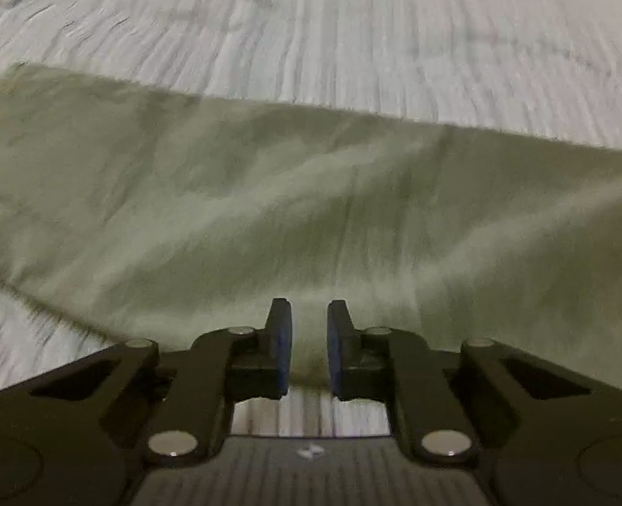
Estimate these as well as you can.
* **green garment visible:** yes
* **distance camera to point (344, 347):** 10.7 cm
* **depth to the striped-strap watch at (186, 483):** not in the image
